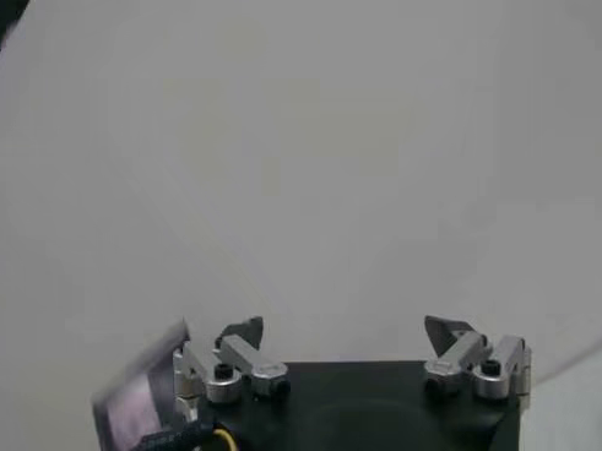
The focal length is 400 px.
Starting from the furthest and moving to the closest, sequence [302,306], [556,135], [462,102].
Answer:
[302,306] > [462,102] > [556,135]

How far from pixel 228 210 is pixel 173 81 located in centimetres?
31.0

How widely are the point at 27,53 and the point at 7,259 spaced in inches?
21.56

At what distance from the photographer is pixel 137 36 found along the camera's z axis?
0.92 metres

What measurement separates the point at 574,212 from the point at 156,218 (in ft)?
2.71

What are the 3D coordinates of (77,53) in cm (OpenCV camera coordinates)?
(-53.6, -41.4, 99.8)

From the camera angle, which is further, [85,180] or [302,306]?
[85,180]

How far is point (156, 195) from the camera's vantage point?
0.93m

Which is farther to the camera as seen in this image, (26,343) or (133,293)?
(26,343)

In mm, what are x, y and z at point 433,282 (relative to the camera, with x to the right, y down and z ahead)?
(233, 100, 695)

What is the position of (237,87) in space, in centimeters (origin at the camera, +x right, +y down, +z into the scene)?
(-12.9, -28.2, 83.4)

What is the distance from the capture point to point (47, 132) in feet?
3.46

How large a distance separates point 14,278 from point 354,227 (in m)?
0.97

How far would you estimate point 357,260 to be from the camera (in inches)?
29.56

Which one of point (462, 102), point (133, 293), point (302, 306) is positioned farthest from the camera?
point (133, 293)

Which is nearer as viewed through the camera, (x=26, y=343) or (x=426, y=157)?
(x=426, y=157)

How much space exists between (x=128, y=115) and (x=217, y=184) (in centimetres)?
28.7

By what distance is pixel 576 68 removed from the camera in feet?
1.95

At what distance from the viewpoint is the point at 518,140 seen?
63.1 centimetres

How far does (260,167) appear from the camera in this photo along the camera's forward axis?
825 mm

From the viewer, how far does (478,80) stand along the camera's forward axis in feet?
2.14

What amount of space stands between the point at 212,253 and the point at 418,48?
1.879 ft

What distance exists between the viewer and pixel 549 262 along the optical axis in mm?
617
